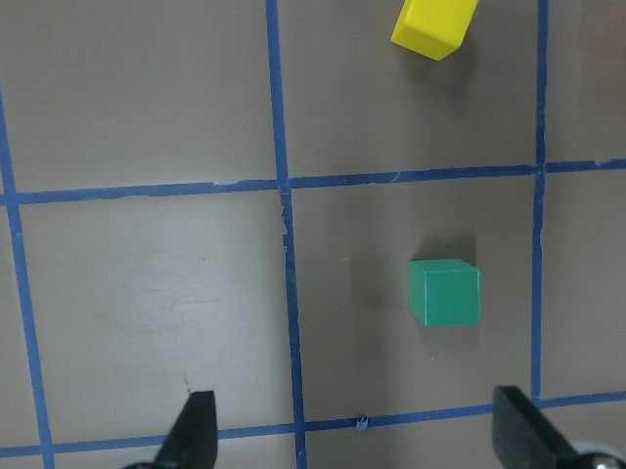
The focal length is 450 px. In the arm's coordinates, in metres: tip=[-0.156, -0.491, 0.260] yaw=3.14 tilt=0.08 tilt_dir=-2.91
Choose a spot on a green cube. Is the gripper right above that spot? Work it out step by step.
Green cube: at (444, 285)
Going straight down, the gripper lands at: (308, 271)
Offset right in the picture ~ 0.113 m
Offset up in the picture ~ -0.008 m
Picture right, in the arm's axes = (cos(yaw), sin(yaw)) = (cos(3.14), sin(3.14)) = (-1.000, 0.002)
Picture up, in the arm's axes = (-sin(yaw), cos(yaw)) = (-0.002, -1.000)
Move = offset right * picture right + offset up * picture up = 0.113 * (-1.000, 0.002) + (-0.008) * (-0.002, -1.000) = (-0.113, 0.008) m
Goal = tip + move = (-0.156, -0.491) + (-0.113, 0.008) = (-0.269, -0.483) m
Distance to move = sqrt((-0.113)**2 + 0.008**2) = 0.113 m
Lined up (within 0.02 m)? 0.113 >= 0.02, so no
